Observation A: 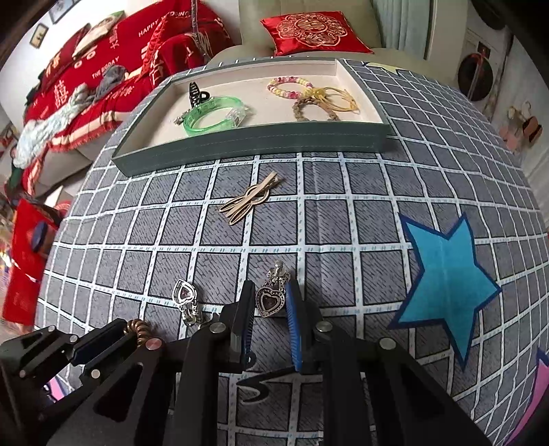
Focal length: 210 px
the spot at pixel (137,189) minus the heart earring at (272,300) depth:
7.2 cm
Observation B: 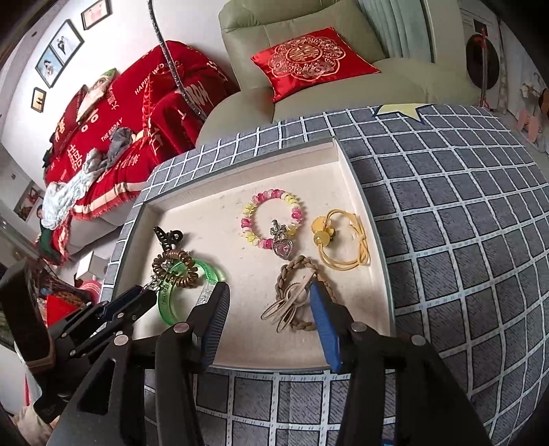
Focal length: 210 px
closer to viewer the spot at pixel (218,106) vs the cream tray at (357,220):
the cream tray at (357,220)
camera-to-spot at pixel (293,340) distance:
14.9 cm
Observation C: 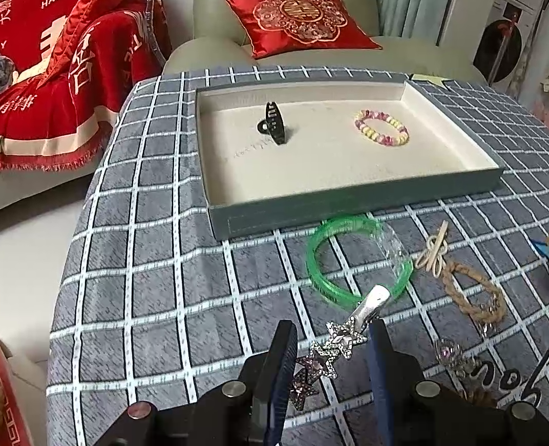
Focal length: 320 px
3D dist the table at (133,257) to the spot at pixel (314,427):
17.6 cm
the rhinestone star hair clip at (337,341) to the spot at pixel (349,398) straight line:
6.1 cm
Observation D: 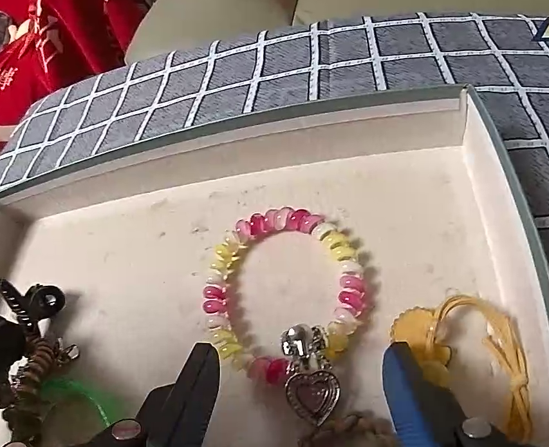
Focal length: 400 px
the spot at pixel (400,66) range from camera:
21.8 cm
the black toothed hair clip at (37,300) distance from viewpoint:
17.1 cm
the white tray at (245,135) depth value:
17.8 cm
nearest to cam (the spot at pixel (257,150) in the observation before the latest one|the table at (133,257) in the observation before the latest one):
the table at (133,257) in the observation before the latest one
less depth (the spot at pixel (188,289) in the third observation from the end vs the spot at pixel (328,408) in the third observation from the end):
the spot at pixel (328,408) in the third observation from the end
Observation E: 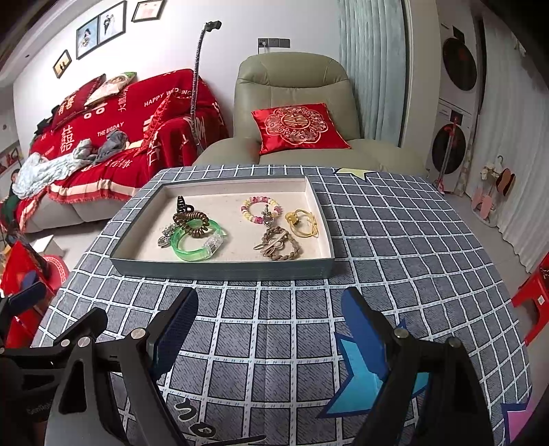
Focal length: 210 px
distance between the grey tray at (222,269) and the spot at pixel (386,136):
123.9 cm
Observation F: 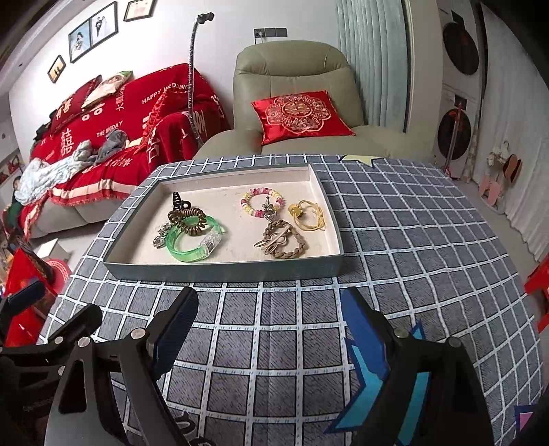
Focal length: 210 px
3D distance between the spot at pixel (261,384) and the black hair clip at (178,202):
27.4 cm
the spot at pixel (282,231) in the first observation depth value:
15.4 cm
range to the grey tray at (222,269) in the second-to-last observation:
23.1 cm
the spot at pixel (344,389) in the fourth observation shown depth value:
12.5 cm
